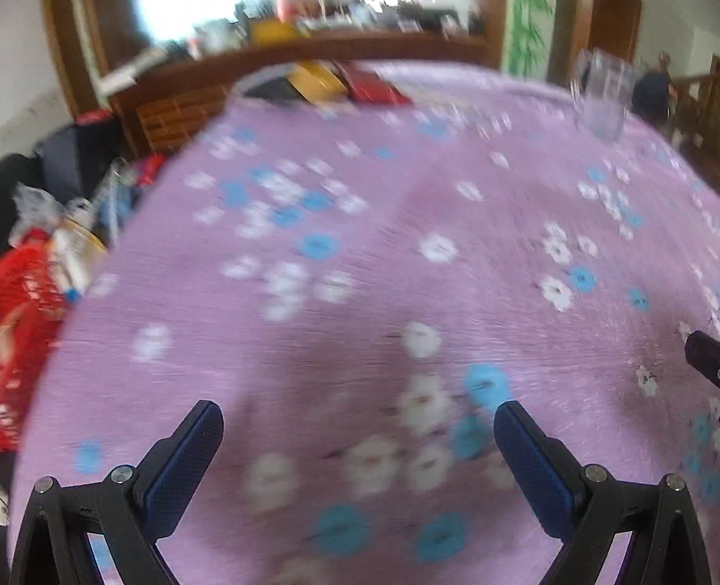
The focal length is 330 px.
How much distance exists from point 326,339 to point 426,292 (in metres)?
0.062

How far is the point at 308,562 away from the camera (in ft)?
0.309

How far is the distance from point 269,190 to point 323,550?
0.254m

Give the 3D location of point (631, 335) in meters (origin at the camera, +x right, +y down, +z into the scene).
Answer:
(0.174, 0.025, 0.153)

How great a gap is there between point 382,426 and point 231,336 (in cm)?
9.2

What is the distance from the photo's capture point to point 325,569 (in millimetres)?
92

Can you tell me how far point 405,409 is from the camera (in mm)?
137

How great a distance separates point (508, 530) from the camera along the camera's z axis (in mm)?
97

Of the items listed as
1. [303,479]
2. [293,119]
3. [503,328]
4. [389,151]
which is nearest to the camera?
[303,479]

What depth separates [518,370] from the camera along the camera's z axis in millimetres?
146

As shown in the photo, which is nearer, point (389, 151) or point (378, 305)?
point (378, 305)

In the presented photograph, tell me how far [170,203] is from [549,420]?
32.8cm

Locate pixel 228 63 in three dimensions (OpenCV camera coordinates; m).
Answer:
(-0.349, -0.620, 0.661)

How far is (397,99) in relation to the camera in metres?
0.392

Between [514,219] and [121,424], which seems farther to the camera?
[514,219]

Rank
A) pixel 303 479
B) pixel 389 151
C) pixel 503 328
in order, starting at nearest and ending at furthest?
pixel 303 479, pixel 503 328, pixel 389 151

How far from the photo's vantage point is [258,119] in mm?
377

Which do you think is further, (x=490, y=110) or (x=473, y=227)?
(x=490, y=110)

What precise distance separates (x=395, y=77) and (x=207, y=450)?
63.2cm

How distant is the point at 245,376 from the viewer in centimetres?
14.9

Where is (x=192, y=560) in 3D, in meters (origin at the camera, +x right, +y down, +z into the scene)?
(-0.072, 0.113, 0.088)

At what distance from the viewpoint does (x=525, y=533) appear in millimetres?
95

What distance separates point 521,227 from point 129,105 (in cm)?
121.3
